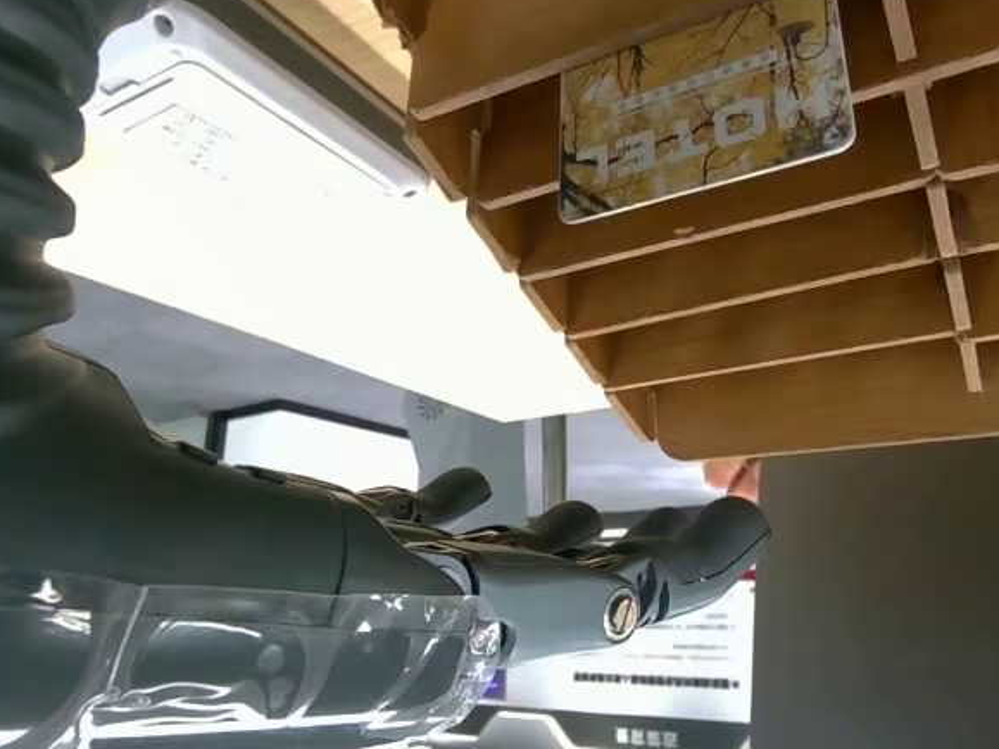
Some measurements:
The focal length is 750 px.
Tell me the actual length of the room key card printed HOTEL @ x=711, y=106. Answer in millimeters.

I'd guess 52 mm.

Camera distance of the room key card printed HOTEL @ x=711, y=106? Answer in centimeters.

12.9 cm from the camera.

